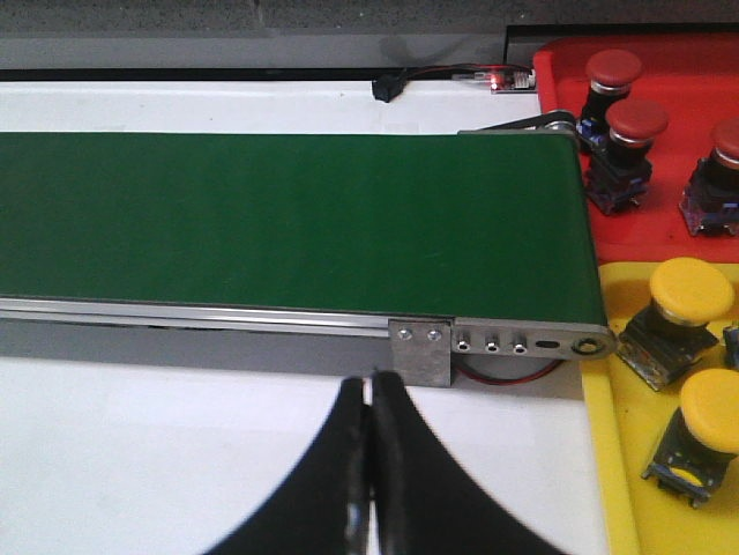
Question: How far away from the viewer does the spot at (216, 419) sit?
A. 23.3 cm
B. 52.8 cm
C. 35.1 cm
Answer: C.

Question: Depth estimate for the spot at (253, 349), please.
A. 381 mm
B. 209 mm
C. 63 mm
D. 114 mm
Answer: A.

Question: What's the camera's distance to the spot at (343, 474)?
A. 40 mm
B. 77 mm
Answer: B.

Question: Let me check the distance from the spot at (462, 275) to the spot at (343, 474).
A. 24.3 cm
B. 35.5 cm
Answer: A.

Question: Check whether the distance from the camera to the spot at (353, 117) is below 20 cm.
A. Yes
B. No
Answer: B.

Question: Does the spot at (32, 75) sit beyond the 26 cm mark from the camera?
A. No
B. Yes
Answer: B.

